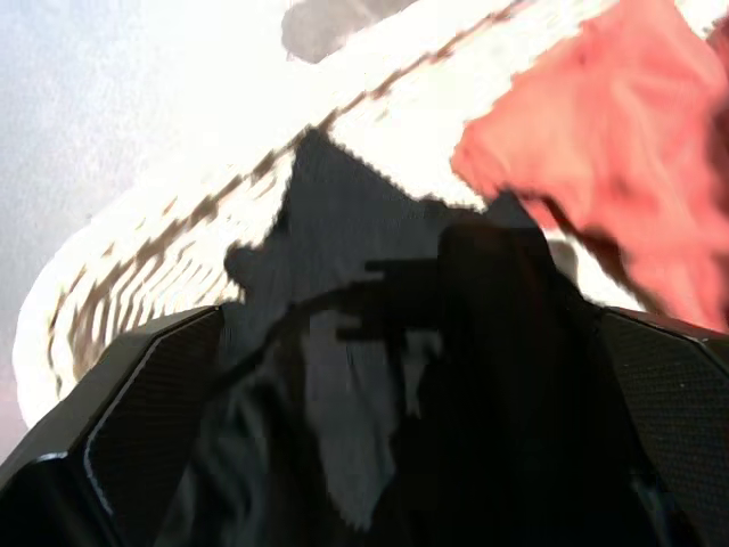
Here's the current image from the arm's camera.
1. How far is the black garment at (x=343, y=343) away from the spot at (x=96, y=465)? No need to be exact. Don't use digits. It may not be in the frame, in which case answer "null".
Eleven centimetres
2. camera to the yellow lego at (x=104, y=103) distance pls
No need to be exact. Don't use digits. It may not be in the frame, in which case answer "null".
null
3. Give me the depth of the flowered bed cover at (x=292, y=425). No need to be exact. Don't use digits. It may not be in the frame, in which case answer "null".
null
